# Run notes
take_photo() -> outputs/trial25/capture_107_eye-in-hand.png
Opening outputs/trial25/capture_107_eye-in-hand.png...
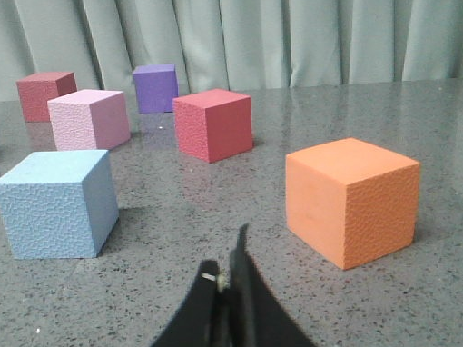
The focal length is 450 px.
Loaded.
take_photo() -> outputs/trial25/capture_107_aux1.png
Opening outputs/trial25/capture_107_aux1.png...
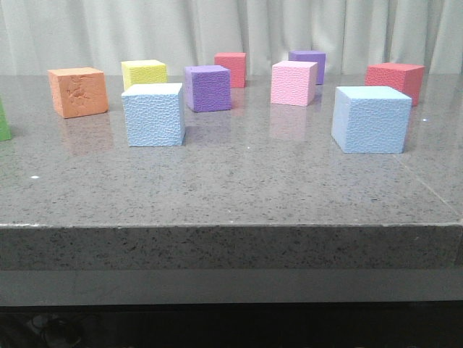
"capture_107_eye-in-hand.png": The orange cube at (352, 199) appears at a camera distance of 10.4 in.
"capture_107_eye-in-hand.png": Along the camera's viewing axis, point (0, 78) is 30.3 in out.
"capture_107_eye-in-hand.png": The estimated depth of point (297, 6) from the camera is 27.9 in.
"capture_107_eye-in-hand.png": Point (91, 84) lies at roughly 30.1 in from the camera.
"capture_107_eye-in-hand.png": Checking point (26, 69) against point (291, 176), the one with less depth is point (291, 176).
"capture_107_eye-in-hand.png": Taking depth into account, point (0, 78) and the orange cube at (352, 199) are 28.1 in apart.
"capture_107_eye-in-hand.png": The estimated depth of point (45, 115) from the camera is 25.0 in.
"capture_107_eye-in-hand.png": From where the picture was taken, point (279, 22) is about 28.4 in away.
